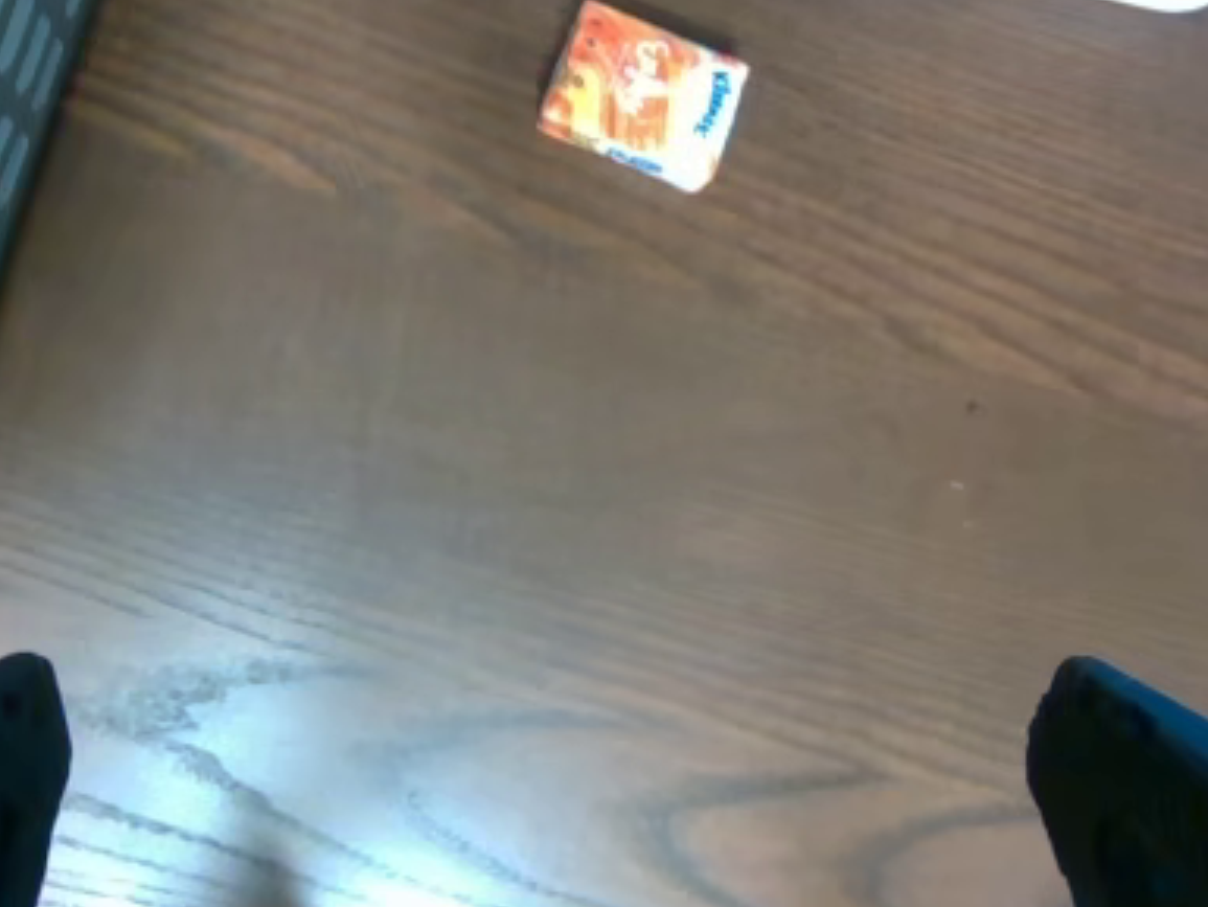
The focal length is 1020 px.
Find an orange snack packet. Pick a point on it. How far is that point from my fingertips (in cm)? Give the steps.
Where the fingertips would meet: at (533, 714), depth ≈ 9.5 cm
Orange snack packet: at (644, 89), depth ≈ 41.6 cm
Forward = object depth − fingertip depth = 41.6 − 9.5 = 32.1 cm
Right of the fingertips ≈ 4.2 cm
Down from the fingertips ≈ -14.1 cm
Total distance = √(forward² + right² + down²) = √(32.1² + 4.2² + (-14.1)²) = 35.3 cm
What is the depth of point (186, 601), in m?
0.407
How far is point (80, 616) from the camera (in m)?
0.402
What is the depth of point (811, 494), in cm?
44.2
